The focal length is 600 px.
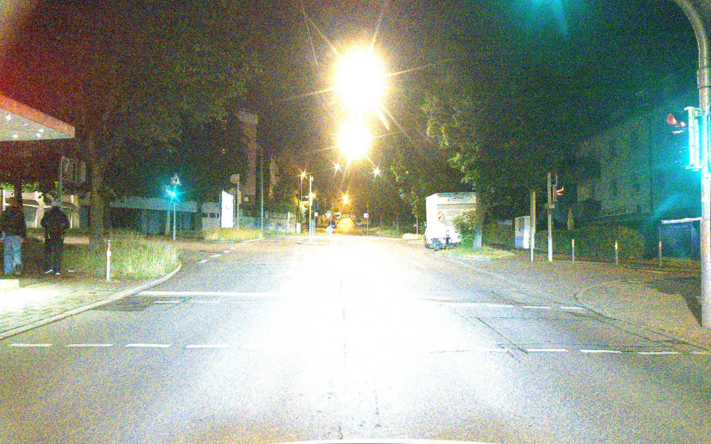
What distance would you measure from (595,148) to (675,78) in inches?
406

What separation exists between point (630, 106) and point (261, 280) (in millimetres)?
37651

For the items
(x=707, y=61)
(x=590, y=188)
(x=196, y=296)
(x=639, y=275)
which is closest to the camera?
(x=707, y=61)

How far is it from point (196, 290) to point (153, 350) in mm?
6241

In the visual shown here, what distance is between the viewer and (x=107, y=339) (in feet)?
25.5

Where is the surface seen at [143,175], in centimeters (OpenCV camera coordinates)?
(-1579, -300, 4339)

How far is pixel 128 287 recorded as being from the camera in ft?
41.9

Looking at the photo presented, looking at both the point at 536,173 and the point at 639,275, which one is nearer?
the point at 639,275

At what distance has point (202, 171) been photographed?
47813 millimetres

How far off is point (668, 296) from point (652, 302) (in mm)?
896

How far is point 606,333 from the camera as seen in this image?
28.6 feet

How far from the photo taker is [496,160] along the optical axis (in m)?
27.6

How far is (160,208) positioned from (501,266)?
145 feet

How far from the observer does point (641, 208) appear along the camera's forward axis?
3800cm

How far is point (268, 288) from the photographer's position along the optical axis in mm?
14044

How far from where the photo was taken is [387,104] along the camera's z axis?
4407cm

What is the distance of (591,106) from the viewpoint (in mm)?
27902

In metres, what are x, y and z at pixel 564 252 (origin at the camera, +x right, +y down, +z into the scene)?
(9.72, 1.55, 28.53)

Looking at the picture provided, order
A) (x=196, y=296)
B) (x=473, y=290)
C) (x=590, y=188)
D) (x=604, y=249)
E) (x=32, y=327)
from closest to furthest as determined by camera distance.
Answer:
(x=32, y=327)
(x=196, y=296)
(x=473, y=290)
(x=604, y=249)
(x=590, y=188)

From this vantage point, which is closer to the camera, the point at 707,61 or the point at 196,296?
the point at 707,61

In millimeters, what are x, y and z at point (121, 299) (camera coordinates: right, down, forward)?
(-4598, 1477, 11459)

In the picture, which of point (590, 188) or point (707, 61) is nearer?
point (707, 61)

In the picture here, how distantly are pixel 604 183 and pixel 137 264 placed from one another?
36.6 m
